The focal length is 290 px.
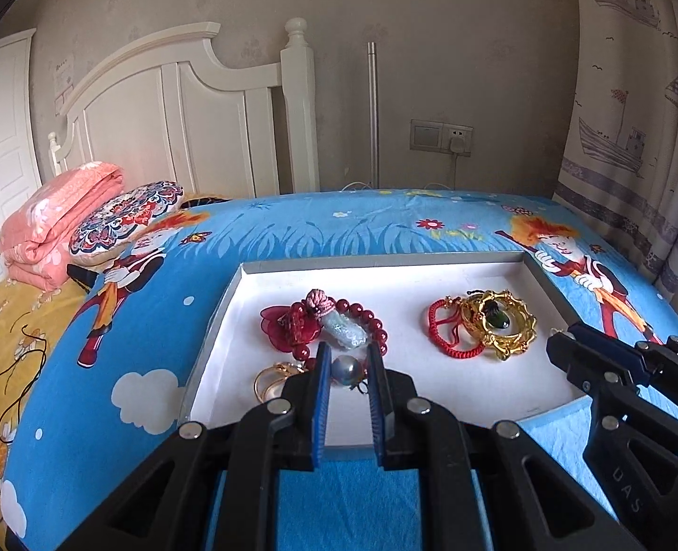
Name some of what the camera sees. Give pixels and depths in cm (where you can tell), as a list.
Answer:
- grey tray [425,257]: 26.5 cm
- patterned pillow [124,215]: 54.9 cm
- grey pearl earring [347,371]: 11.9 cm
- white headboard [185,111]: 73.0 cm
- gold bangle [506,327]
- red cord bracelet [444,333]

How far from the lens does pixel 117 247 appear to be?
20.68 inches

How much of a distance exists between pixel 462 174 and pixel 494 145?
0.439 ft

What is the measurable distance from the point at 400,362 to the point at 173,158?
3.284 feet

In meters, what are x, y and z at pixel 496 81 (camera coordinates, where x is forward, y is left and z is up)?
(0.572, -0.419, 0.529)

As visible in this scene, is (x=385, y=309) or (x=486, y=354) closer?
(x=486, y=354)

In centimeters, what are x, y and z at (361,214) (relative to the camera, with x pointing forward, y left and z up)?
(41.4, -3.2, 8.8)

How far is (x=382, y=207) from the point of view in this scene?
434 mm

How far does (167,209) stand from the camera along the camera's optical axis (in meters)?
0.610

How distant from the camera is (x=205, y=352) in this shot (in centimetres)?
18.2

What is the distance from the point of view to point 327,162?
809 millimetres

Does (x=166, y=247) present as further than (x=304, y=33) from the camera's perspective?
No

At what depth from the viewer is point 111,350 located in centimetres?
21.4

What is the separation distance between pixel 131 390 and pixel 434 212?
43.5cm

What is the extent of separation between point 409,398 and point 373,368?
21 millimetres

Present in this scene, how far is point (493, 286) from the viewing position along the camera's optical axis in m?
0.260

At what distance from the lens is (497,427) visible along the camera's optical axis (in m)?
0.065

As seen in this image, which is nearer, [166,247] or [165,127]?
[166,247]
